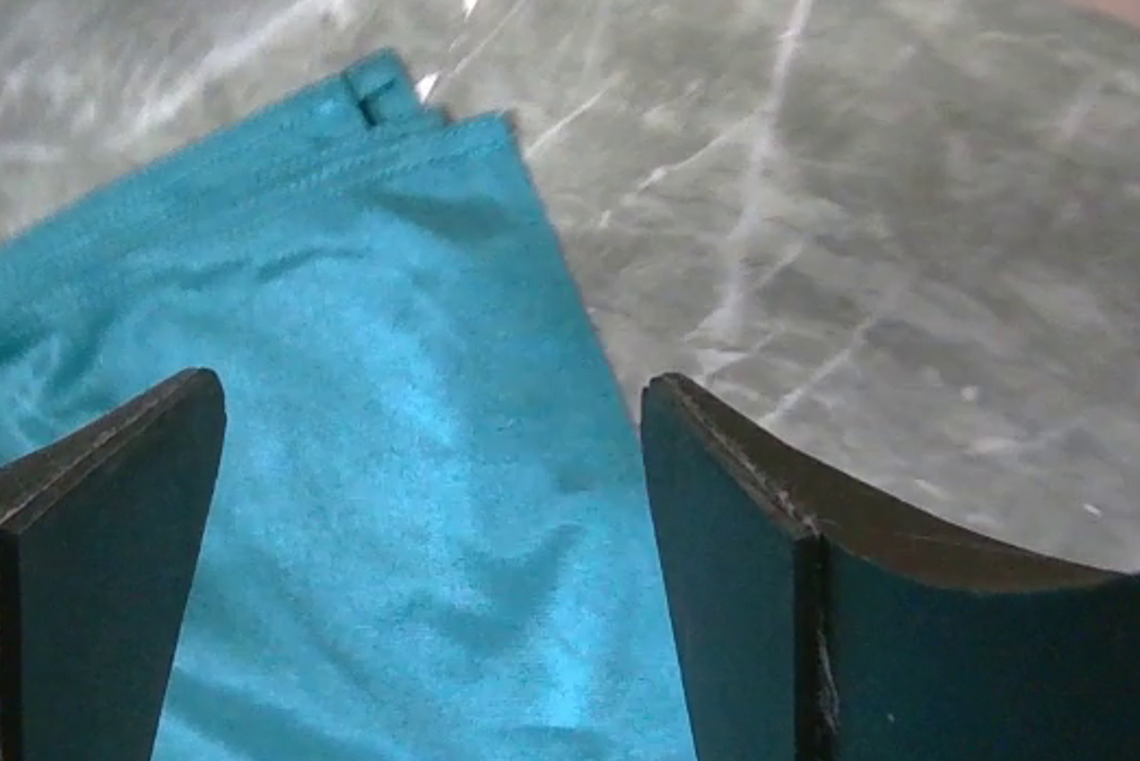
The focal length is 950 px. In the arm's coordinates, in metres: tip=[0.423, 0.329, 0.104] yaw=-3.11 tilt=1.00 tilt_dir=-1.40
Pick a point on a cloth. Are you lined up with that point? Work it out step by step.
Cloth: at (428, 650)
Spot straight below the gripper: (523, 390)
Gap right in the image: about -0.024 m
Gap up in the image: about -0.063 m
Image right, in the arm's axes = (cos(yaw), sin(yaw)) = (cos(-3.11), sin(-3.11)) = (-1.000, -0.032)
Image up, in the arm's axes = (-sin(yaw), cos(yaw)) = (0.032, -1.000)
Move = gap right * image right + gap up * image up = -0.024 * (-1.000, -0.032) + (-0.063) * (0.032, -1.000) = (0.022, 0.064) m
New position = tip + move = (0.423, 0.329) + (0.022, 0.064) = (0.445, 0.393) m
Length of the move = sqrt(0.022^2 + 0.064^2) = 0.068 m
Lined up (within 0.02 m)? 0.068 >= 0.02, so no
